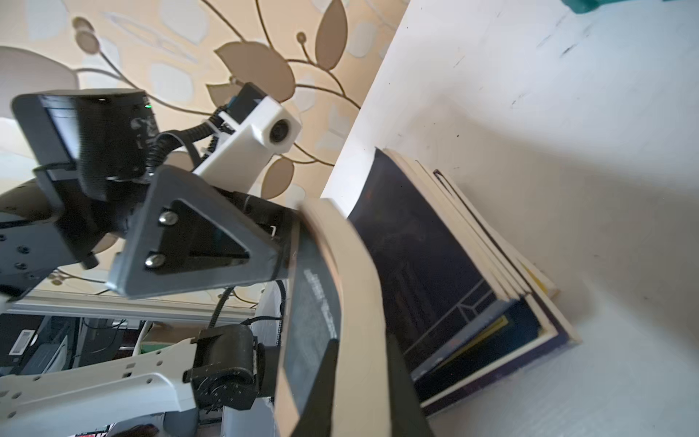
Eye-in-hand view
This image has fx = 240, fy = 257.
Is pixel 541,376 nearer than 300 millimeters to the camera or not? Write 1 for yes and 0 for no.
1

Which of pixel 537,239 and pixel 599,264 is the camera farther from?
pixel 537,239

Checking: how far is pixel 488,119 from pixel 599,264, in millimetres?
approx. 132 millimeters

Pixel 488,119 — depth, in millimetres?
approx. 214 millimeters

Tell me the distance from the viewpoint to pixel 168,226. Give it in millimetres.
approx. 137 millimeters

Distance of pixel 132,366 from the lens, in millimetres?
approx. 312 millimeters

